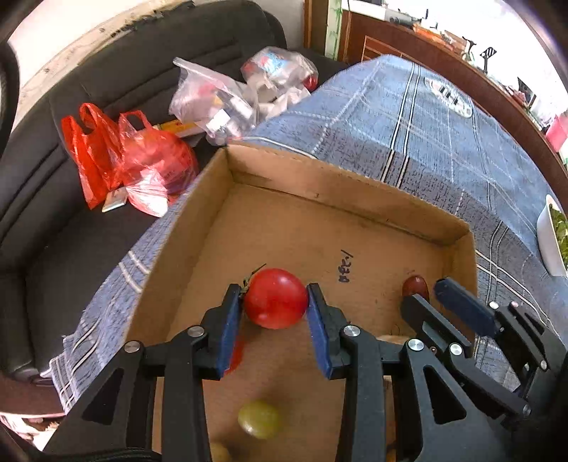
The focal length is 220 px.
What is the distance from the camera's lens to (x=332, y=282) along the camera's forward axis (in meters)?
0.14

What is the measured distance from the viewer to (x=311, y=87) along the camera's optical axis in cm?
65.3

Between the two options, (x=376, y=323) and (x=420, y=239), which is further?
(x=420, y=239)

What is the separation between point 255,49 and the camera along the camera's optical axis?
706 mm

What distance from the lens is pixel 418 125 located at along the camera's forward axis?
224 mm

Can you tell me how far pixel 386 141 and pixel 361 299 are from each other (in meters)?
0.17

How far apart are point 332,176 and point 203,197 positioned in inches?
3.37

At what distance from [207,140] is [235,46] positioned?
49.1 centimetres

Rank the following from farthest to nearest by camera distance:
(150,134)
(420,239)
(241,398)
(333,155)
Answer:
(150,134) > (333,155) > (420,239) > (241,398)

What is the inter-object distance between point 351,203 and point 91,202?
823mm

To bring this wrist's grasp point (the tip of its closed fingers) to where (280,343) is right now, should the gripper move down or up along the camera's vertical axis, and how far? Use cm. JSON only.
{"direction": "down", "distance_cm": 3.3}

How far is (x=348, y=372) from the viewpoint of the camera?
6.5cm

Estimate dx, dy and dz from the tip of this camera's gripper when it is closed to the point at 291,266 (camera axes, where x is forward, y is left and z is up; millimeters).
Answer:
(13, -12, 13)

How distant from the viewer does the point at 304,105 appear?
234mm

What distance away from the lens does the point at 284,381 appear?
0.11 metres

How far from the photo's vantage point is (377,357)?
2.42 inches

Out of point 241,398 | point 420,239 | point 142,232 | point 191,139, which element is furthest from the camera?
point 191,139

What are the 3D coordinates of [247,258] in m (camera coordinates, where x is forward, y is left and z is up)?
(0.145, 0.017, -0.017)

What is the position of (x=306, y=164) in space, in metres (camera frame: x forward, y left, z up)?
(0.138, -0.021, 0.045)

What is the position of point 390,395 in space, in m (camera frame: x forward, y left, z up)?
(0.104, -0.081, -0.113)

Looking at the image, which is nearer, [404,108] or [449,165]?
[449,165]

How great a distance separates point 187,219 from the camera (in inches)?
4.93

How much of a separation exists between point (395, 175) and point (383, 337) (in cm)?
14.0

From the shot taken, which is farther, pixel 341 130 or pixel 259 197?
pixel 341 130

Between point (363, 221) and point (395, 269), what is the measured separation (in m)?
0.04

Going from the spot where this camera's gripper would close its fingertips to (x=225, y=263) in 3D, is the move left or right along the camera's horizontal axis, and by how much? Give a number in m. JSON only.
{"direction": "left", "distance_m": 0.032}

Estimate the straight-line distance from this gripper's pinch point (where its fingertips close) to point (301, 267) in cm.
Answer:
2.5
